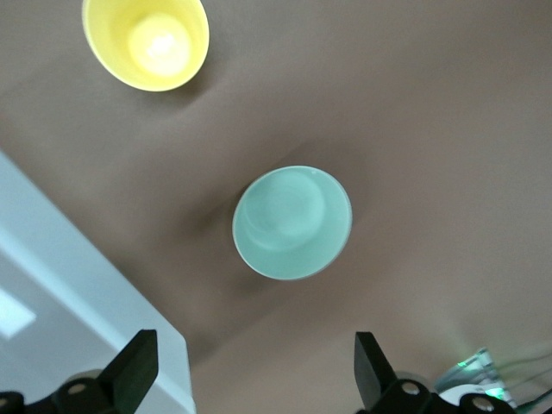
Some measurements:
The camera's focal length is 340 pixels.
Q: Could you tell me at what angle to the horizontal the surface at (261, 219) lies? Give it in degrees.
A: approx. 4°
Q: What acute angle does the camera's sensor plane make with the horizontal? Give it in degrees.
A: approx. 23°
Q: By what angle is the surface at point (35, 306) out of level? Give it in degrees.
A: approx. 4°
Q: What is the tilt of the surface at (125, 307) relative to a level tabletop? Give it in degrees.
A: approx. 80°
